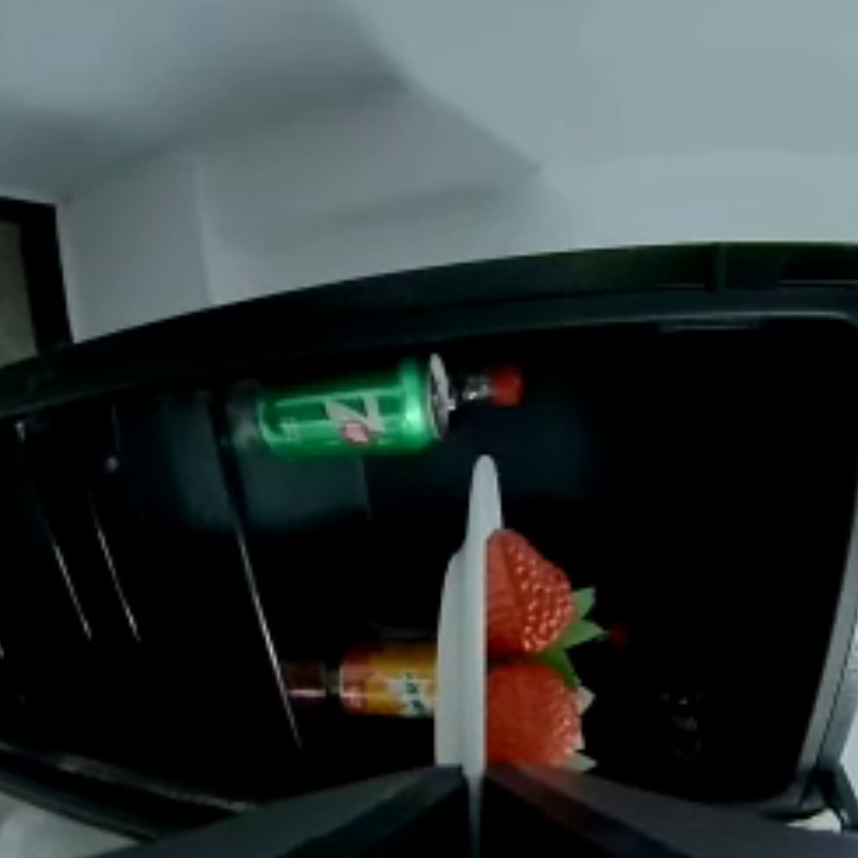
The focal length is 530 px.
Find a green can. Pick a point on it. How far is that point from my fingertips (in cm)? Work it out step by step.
Where the fingertips would meet: at (493, 736), depth ≈ 11.0 cm
Green can: at (400, 407), depth ≈ 30.1 cm
Ahead = object depth − fingertip depth = 30.1 − 11.0 = 19.1 cm
Right of the fingertips ≈ -4.0 cm
Down from the fingertips ≈ -10.3 cm
Straight-line distance = √(ahead² + right² + down²) = √(19.1² + (-4.0)² + (-10.3)²) = 22.1 cm
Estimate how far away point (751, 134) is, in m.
0.503
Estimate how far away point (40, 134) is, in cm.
48.7
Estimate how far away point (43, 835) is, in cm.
46.4
